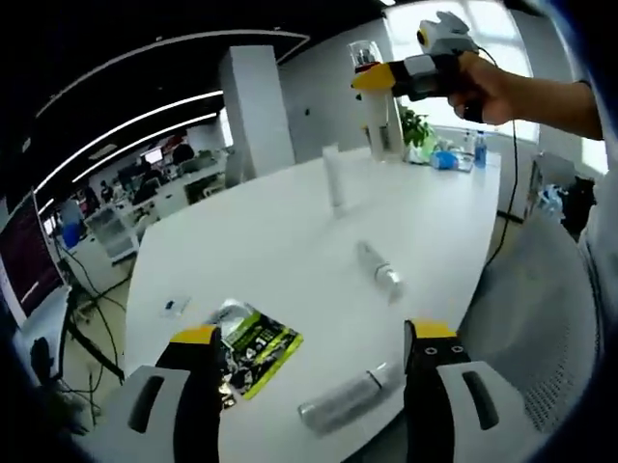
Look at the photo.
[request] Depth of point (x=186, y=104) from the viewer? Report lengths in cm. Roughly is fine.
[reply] 351cm
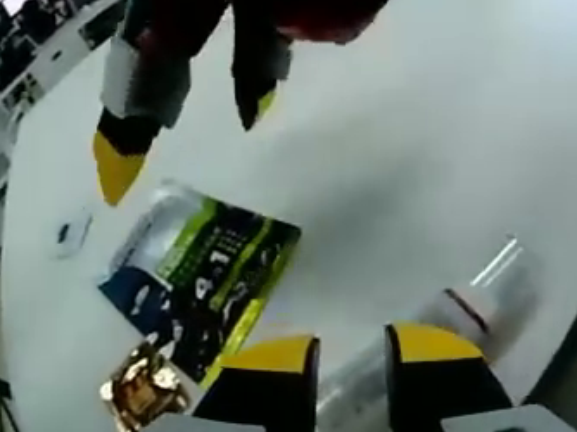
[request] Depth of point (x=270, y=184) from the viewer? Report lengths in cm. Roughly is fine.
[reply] 27cm
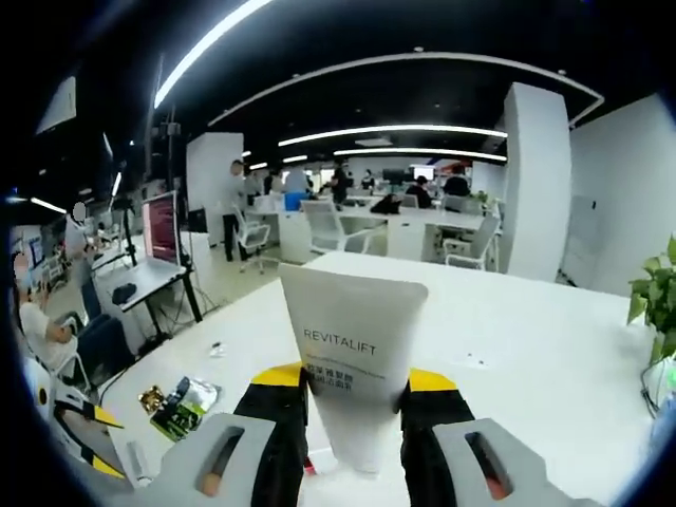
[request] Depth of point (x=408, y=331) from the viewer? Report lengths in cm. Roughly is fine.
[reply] 7cm
